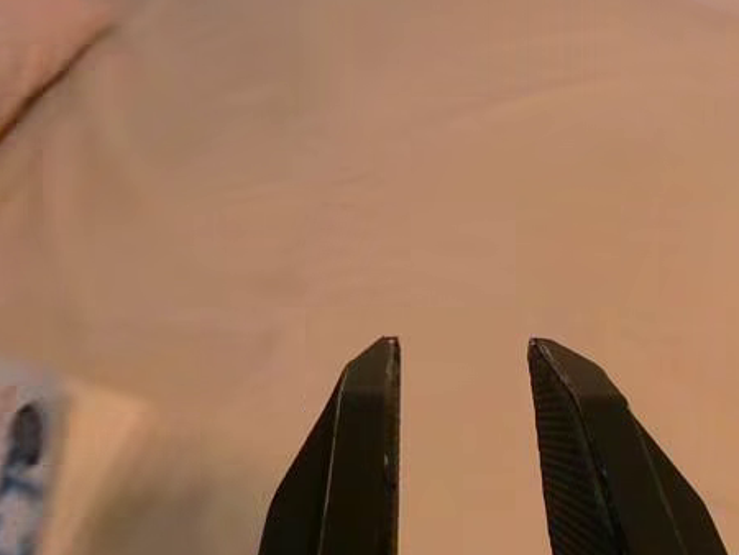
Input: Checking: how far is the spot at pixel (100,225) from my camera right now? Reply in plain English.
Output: The z-distance from the camera to the spot at pixel (100,225) is 54.8 cm.
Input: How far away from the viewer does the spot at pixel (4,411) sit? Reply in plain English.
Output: The range from the camera to the spot at pixel (4,411) is 38.8 cm.
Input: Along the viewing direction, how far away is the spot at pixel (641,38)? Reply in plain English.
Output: The distance between the lens and the spot at pixel (641,38) is 75.8 cm.
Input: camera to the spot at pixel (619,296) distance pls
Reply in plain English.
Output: The spot at pixel (619,296) lies at roughly 49.8 cm from the camera.
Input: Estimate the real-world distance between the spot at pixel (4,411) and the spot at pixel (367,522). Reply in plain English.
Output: The straight-line distance between the spot at pixel (4,411) and the spot at pixel (367,522) is 37.9 cm.
